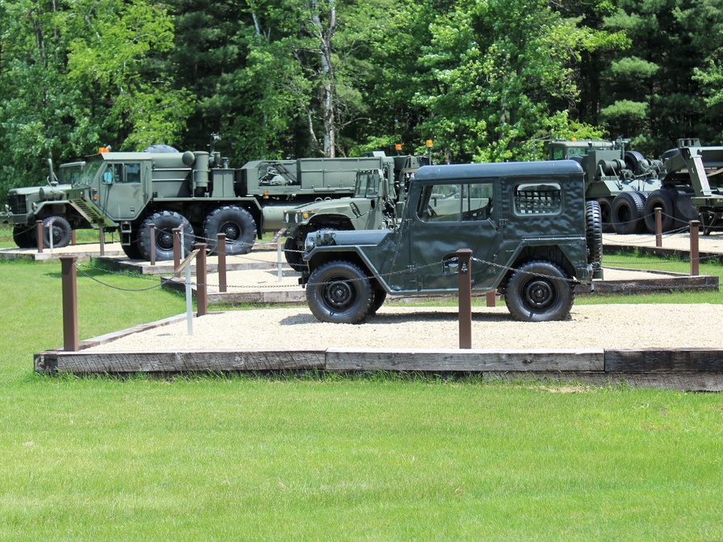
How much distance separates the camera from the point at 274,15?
1545 inches

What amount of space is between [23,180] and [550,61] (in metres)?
21.6

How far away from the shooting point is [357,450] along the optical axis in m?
7.02

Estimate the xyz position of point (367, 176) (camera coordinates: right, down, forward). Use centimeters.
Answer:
(11, -180, 2035)

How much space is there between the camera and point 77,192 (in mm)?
25067

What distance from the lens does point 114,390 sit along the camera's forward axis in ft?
30.9

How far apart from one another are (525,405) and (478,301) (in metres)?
6.61

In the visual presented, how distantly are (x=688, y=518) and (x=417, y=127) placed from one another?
34439 mm

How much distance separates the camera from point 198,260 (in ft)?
48.7

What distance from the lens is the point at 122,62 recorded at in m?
41.2

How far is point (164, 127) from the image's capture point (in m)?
41.2

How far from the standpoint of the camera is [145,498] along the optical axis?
5.99m

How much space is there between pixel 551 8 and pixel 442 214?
3329 centimetres

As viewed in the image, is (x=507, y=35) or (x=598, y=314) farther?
(x=507, y=35)

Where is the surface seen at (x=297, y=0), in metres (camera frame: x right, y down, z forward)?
(-2.32, -9.79, 38.48)

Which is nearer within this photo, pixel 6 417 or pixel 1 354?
pixel 6 417

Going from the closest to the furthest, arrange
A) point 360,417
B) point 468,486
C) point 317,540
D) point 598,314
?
1. point 317,540
2. point 468,486
3. point 360,417
4. point 598,314

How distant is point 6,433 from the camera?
25.5 ft

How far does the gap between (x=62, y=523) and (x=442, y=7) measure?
39189 millimetres

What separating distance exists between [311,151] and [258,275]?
24.1 meters

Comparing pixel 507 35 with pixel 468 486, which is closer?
pixel 468 486

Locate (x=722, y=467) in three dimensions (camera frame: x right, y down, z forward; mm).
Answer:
(2212, 1206, 6543)

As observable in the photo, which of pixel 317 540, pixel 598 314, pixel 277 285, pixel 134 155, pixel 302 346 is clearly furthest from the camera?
pixel 134 155
